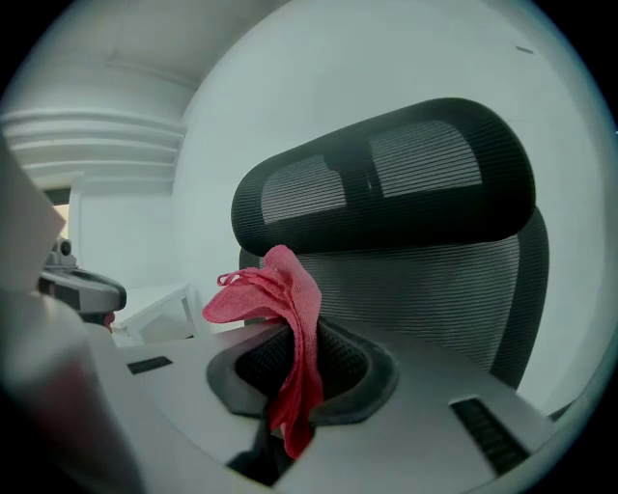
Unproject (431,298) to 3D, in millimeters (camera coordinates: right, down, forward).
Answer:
(150, 67, 142)

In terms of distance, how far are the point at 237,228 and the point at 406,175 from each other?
228 millimetres

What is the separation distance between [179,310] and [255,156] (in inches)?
39.45

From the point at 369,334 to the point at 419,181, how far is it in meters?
0.14

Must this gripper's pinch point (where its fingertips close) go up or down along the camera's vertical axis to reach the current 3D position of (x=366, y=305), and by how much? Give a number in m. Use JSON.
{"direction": "down", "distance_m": 0.030}

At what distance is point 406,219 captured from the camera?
5.32 inches

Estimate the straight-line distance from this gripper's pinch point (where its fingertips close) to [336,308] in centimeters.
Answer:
11.5

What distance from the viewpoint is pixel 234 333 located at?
0.07m

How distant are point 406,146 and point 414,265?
0.14 m

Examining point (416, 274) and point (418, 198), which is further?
point (416, 274)

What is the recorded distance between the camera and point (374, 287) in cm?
17.9

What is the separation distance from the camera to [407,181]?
4.93 inches

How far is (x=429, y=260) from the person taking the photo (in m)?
0.15

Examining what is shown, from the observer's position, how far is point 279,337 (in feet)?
0.25

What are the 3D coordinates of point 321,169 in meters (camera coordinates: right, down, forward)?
(0.016, -0.098, 0.177)

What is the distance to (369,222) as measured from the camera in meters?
0.16

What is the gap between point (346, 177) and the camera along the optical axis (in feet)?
0.53

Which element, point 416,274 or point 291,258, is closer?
point 291,258

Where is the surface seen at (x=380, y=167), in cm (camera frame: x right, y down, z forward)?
(7.9, -8.4, 13.9)

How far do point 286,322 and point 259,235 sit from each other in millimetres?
150

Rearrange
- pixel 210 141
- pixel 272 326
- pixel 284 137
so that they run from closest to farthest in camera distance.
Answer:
pixel 272 326, pixel 284 137, pixel 210 141

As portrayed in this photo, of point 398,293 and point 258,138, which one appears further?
point 258,138

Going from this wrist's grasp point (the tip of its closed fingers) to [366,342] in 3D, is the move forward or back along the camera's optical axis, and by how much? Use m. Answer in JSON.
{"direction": "back", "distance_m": 0.043}

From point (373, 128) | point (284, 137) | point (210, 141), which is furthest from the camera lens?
point (210, 141)

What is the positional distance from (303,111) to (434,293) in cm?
48.0

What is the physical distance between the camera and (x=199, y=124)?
0.69m

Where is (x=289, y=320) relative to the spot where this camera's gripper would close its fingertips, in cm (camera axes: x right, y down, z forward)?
(-0.6, -0.2, -1.7)
